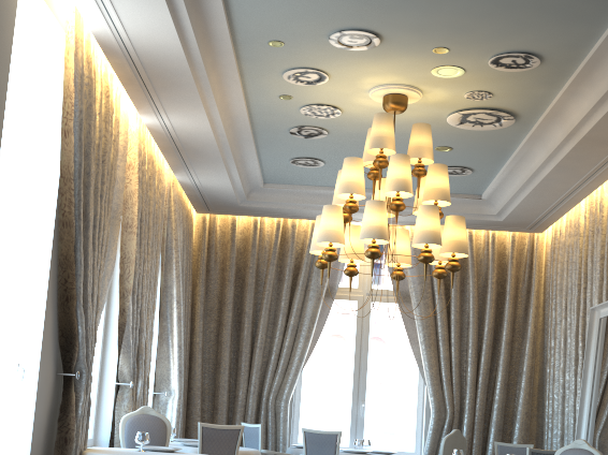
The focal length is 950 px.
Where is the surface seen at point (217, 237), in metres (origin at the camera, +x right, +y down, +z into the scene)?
(-1.28, 0.15, 14.03)

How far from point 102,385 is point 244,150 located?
3209 millimetres

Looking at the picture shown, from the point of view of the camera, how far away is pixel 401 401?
65.9ft

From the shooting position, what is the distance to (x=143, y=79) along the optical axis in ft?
27.5

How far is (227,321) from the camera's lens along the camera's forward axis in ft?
44.3

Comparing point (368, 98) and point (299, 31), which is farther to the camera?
point (368, 98)

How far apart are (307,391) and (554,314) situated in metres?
8.17

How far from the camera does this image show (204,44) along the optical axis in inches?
312

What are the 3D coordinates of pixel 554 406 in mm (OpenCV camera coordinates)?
(3268, 2341, 12576)

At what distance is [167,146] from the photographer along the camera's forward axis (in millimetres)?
10441

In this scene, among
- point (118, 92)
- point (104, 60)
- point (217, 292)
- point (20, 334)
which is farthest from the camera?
point (217, 292)

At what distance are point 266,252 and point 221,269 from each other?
71cm

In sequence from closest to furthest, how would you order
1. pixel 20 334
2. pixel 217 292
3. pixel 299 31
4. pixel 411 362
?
pixel 20 334 < pixel 299 31 < pixel 217 292 < pixel 411 362

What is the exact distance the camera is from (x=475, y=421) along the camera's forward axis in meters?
13.2

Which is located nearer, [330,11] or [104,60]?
[330,11]

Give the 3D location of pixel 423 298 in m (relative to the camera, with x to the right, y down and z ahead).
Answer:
(1.68, 1.01, 13.54)

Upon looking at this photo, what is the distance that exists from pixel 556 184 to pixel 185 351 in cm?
536

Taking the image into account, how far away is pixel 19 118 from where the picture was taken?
7.54 meters

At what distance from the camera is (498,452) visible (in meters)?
12.0

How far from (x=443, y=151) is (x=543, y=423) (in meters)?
4.65

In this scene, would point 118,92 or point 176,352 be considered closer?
point 118,92

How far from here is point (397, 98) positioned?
8.98 metres

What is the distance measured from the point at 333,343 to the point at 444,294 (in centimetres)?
704
